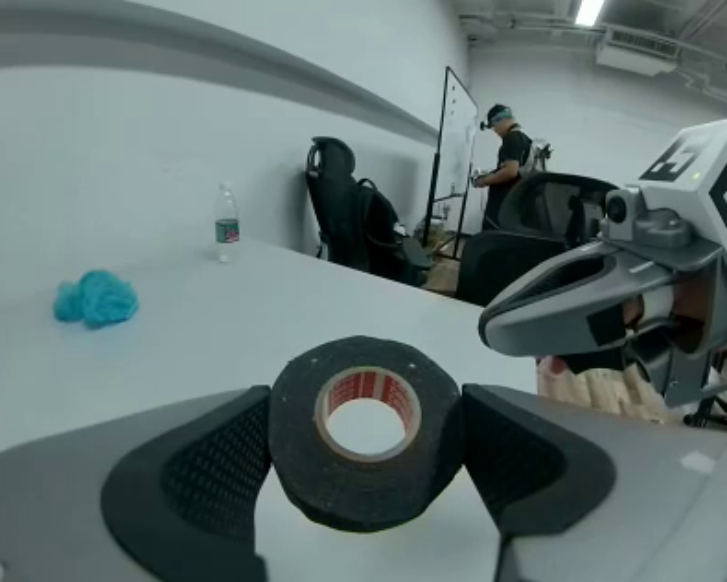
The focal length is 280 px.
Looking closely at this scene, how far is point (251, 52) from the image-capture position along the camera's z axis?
803 mm

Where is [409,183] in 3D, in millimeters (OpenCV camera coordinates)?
(473, -1096, 2670)

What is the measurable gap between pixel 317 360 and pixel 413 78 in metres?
2.460

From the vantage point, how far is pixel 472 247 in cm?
60.6

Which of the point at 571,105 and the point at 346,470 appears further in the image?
the point at 571,105

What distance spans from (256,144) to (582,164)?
13.529ft

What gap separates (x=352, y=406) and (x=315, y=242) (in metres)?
1.326

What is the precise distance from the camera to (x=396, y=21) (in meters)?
1.395

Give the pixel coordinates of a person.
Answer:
(508, 146)

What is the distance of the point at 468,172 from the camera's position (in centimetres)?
251.0

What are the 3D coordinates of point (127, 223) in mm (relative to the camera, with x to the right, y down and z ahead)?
(-738, -192, 698)

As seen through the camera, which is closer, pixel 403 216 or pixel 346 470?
pixel 346 470

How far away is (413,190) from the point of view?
9.190 ft

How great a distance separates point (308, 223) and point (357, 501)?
1.512 m

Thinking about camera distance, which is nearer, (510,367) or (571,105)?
(510,367)

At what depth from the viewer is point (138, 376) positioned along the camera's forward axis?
0.341 m

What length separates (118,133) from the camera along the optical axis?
0.577 metres

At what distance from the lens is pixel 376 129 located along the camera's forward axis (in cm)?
183.3
